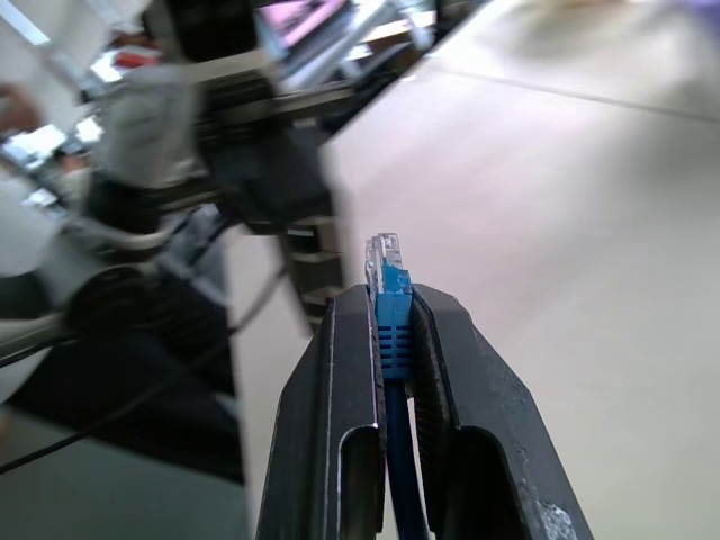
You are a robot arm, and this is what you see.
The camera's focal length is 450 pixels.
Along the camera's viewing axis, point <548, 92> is 0.412 metres out.
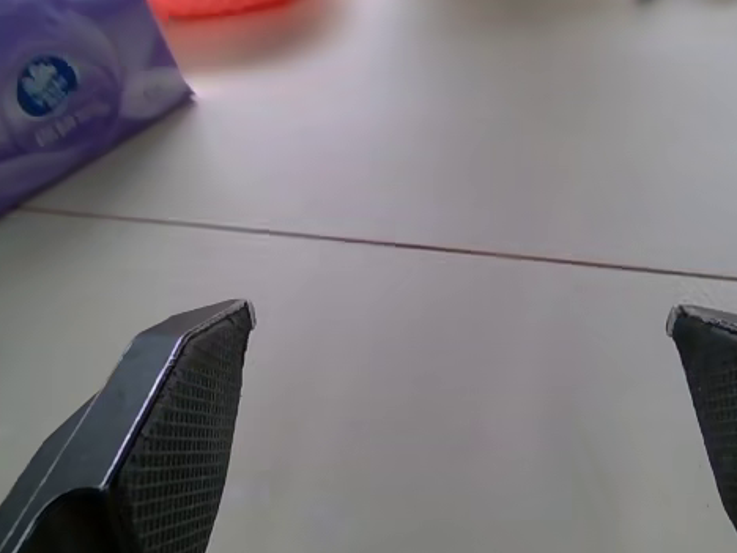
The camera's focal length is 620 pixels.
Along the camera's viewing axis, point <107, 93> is 0.294 metres out.
